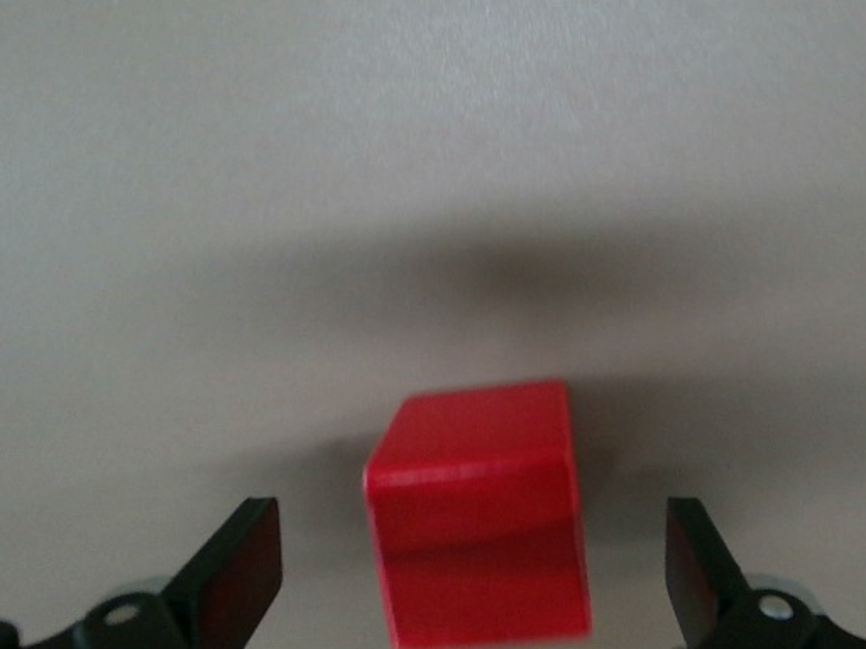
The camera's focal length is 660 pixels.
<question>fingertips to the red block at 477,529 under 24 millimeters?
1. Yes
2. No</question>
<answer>1.</answer>
